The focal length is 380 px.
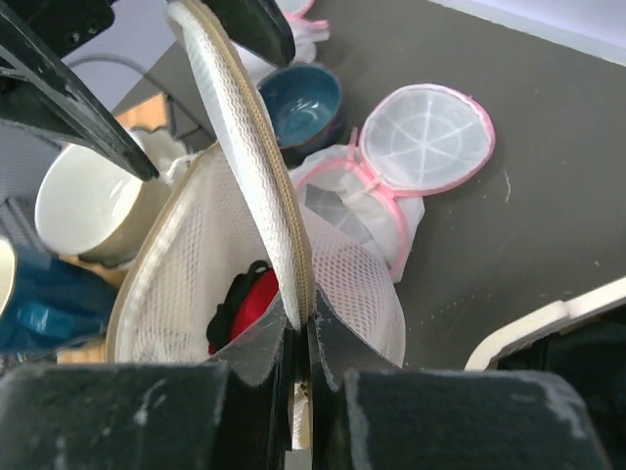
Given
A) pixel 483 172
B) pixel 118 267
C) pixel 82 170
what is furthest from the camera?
pixel 483 172

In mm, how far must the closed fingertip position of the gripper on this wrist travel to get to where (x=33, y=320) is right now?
208

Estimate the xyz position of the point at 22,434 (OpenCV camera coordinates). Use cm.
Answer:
(-2.3, 1.6, 3.1)

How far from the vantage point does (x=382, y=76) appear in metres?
0.555

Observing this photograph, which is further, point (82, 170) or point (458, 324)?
point (458, 324)

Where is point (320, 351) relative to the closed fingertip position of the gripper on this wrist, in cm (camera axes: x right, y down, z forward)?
(0.5, 0.4, -6.6)

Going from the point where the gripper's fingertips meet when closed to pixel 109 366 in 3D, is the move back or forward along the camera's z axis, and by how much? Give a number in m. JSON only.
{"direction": "back", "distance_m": 0.114}

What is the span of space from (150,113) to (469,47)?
1.408ft

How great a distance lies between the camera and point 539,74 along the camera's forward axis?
478mm

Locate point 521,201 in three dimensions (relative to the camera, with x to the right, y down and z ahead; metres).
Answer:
(0.238, -0.042, 0.433)

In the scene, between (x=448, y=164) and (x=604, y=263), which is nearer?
(x=604, y=263)

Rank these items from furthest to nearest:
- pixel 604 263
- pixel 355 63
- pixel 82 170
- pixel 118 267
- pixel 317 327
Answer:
pixel 355 63, pixel 604 263, pixel 82 170, pixel 118 267, pixel 317 327

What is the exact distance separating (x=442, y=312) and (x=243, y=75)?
1.230 feet

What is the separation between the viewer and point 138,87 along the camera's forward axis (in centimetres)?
74.1

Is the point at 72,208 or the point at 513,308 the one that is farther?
the point at 513,308

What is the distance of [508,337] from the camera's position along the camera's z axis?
0.220 metres

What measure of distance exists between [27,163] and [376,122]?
0.679 meters

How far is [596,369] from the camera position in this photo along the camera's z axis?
1.002 feet

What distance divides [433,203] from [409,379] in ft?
1.501

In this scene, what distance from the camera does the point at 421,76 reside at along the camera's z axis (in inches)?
21.02

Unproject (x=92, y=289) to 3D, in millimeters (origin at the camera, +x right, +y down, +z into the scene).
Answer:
(-185, 43, 318)

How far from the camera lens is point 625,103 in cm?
43.3

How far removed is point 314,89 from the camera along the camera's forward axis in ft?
1.786

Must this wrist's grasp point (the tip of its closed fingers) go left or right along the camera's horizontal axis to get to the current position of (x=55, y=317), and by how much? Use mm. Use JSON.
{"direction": "left", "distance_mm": 166}

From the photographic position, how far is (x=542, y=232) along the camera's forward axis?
1.363 feet

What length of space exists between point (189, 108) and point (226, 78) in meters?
0.617

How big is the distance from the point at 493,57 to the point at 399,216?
26.5cm
